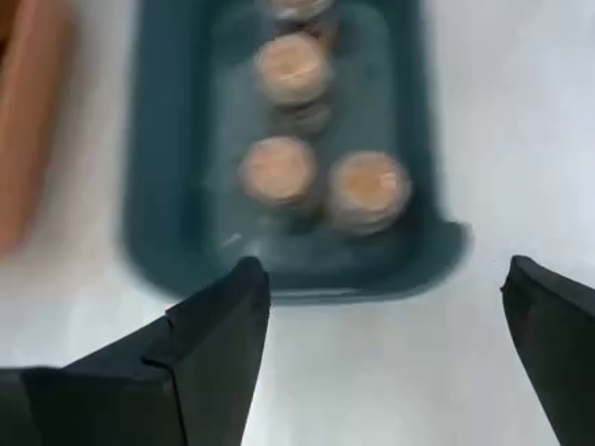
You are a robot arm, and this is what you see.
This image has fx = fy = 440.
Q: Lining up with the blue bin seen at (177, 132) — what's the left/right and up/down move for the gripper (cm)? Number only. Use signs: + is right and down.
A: (-9, -2)
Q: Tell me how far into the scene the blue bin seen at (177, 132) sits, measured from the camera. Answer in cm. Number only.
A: 21
